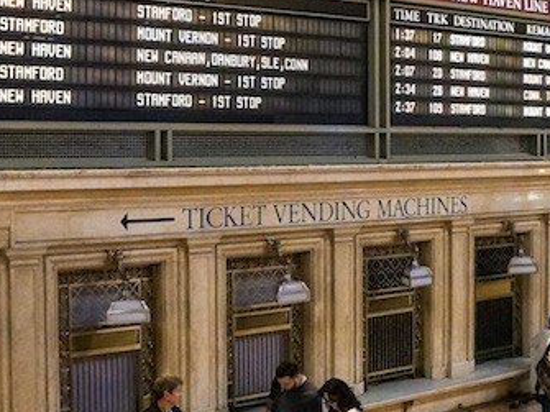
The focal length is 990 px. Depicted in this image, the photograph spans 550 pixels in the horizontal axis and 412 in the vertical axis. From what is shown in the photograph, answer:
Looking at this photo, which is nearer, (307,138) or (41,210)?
(41,210)

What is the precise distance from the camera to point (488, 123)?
9907mm

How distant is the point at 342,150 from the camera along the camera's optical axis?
8647 millimetres

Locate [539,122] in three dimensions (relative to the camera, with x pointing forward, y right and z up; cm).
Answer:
(1040, 284, 90)

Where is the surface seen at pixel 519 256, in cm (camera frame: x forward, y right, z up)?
(968, 242, -51)

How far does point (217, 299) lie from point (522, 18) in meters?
4.66

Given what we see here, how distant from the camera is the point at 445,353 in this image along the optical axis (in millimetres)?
9425

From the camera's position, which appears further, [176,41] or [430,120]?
[430,120]

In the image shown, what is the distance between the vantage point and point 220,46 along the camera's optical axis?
785 cm

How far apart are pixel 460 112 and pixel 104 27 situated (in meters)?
3.86

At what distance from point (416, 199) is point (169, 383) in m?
3.08

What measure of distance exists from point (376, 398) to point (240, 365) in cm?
133

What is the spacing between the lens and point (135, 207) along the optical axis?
7.34 meters

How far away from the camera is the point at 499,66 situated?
32.7 ft

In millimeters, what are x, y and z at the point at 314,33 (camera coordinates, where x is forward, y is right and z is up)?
(8417, 339, 1479)

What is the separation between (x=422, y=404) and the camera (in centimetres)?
909

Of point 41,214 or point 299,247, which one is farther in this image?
point 299,247

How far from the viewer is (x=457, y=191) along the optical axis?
9284 mm

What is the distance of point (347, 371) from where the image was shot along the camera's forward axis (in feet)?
28.4

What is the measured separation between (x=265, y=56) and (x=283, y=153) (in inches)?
32.1

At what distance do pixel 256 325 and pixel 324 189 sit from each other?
1254 mm
